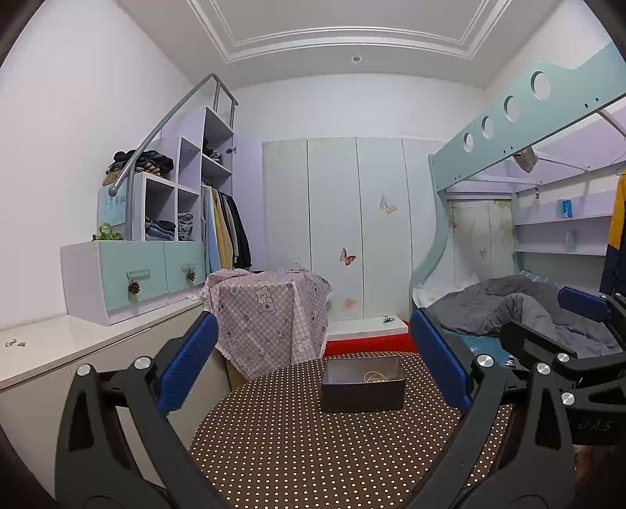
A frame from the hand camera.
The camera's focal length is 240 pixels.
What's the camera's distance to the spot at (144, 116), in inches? 42.5 in
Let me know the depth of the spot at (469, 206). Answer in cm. 169.7 cm
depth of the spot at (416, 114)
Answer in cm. 175.2 cm
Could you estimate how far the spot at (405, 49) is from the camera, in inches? 55.8 in
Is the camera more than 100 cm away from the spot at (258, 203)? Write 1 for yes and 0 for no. 1
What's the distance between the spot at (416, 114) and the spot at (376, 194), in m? 0.855 m
